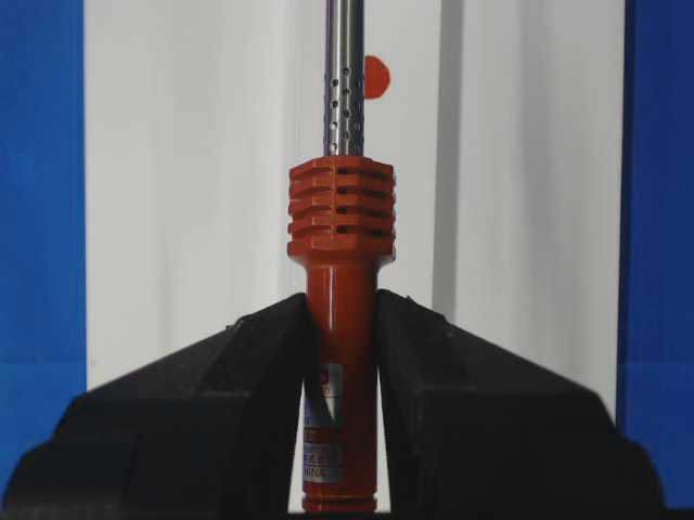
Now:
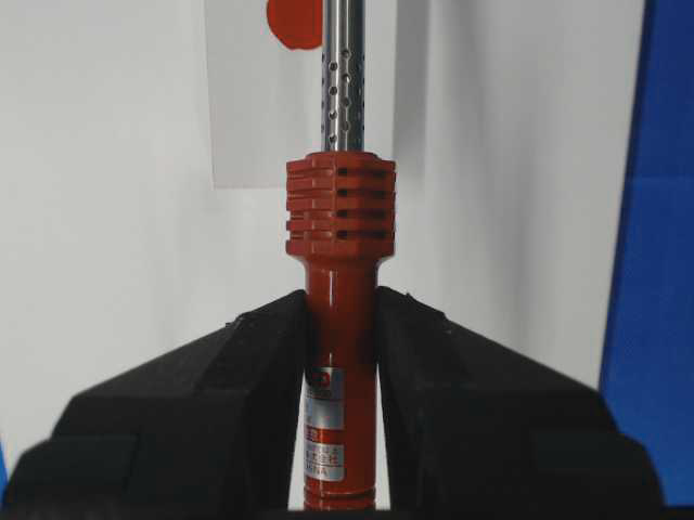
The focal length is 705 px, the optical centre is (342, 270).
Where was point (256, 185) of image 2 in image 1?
hidden
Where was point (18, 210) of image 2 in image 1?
[137, 338]
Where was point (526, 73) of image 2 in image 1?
[544, 243]
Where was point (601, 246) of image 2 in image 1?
[613, 386]
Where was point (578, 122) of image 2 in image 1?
[588, 283]
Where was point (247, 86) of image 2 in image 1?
hidden
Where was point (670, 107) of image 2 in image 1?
[662, 273]
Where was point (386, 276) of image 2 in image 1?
hidden
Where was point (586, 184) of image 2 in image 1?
[597, 333]
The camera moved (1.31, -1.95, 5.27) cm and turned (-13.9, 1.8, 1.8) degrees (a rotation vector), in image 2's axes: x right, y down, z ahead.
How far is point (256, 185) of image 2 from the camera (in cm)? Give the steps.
In image 1: hidden, so can't triangulate
Depth by eye ≈ 23.2 cm
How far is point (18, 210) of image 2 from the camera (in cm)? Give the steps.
In image 1: (137, 338)
Lens distortion: small
With the camera's turn undone = (137, 338) rotated by (13.9, -1.8, -1.8) degrees = (111, 173)
Parallax in x = 111 − 18 = 93 px
Pixels from centre = 111 − 342 = -231 px
Depth = (focal length × move right − pixels from centre × move ahead) / parallax = (705 × 1.31 − (-231) × 5.27) / 93 = (923.55 − (-1217.37)) / 93 = 2140.92 / 93 = 23.0 cm
